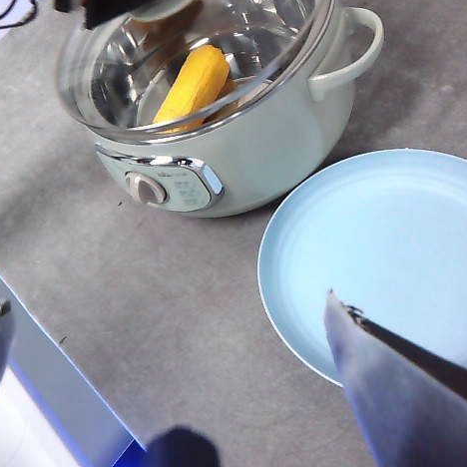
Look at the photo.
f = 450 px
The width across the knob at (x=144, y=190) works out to 0.036 meters.
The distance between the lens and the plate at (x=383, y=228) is 0.367 meters.
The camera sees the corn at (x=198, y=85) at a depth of 0.417 meters.
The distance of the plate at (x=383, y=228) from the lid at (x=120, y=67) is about 0.290 meters.
